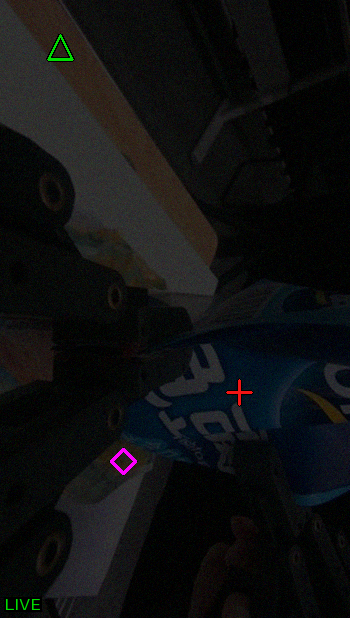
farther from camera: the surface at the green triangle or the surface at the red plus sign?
surface at the green triangle
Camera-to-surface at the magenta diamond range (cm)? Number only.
33.5
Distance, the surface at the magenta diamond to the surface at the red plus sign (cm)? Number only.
25.5
